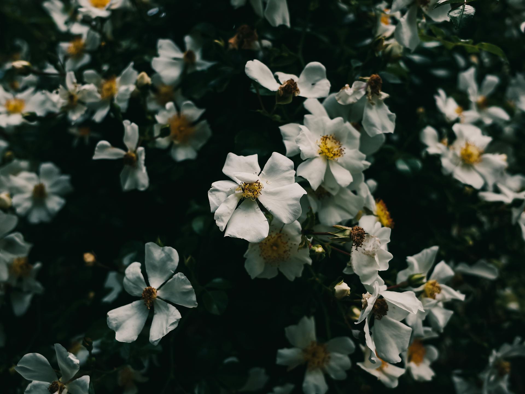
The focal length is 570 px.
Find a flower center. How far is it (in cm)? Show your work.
Pixel: (275, 249)
Endpoints: (267, 262), (284, 234)
Span in the image = √((284 − 267)² + (262 − 234)²) = 33 px
Actual span ≈ 1.7 cm
Depth = focal length × actual span ÷ span in the image = 570 × 1.7 ÷ 33 = 29.4 cm
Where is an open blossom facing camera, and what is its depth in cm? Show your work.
Pixel: (152, 297)
Endpoints: (128, 342), (176, 250)
Span in the image = √((176 − 128)² + (342 − 250)²) = 104 px
Actual span ≈ 5.1 cm
Depth = focal length × actual span ÷ span in the image = 570 × 5.1 ÷ 104 = 28.0 cm
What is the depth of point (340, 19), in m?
0.369
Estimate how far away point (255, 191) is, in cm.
27.4
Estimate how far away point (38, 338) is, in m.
0.358
